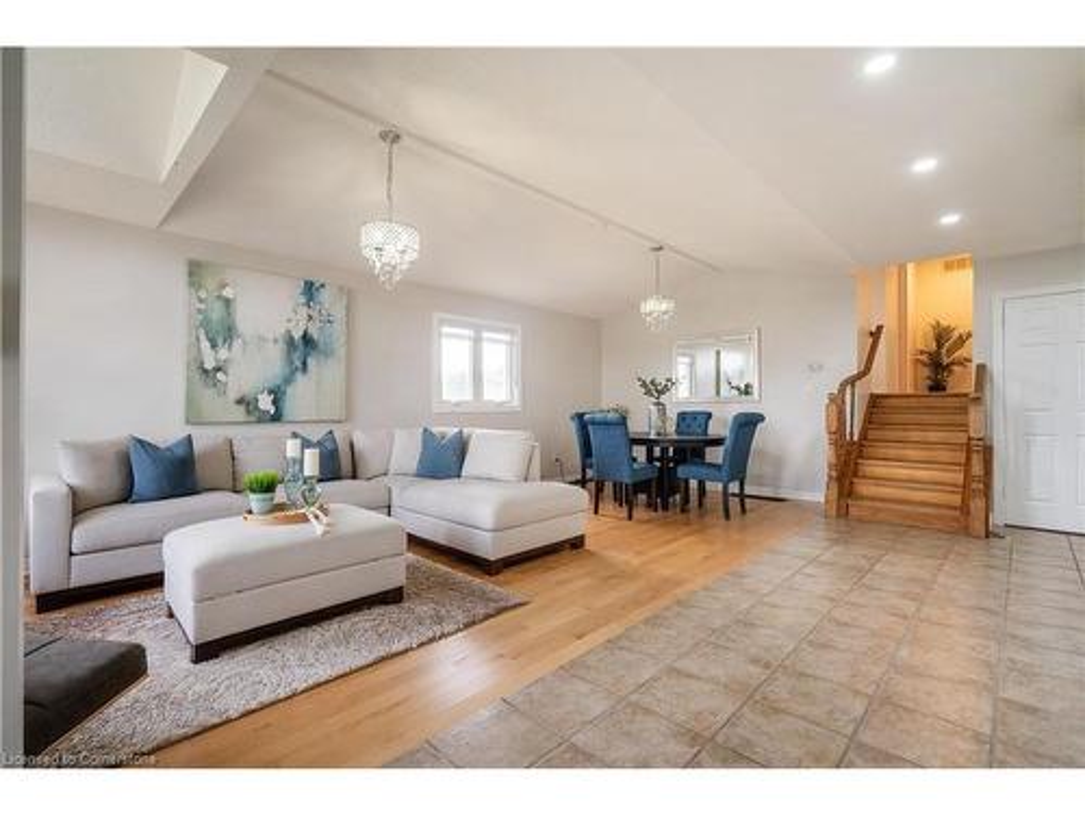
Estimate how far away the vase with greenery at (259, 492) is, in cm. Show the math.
Opposite edges: (261, 470), (261, 515)
True size: about 22.1 cm
Size in the image = 515 - 470 = 45 px
Focal length: about 500 px
Depth = focal length * true size / size in the image = 500 * 22.1 / 45 = 245.6 cm
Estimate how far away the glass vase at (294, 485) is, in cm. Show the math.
Opposite edges: (293, 458), (293, 506)
True size: about 25.9 cm
Size in the image = 506 - 458 = 48 px
Depth = focal length * true size / size in the image = 500 * 25.9 / 48 = 269.8 cm
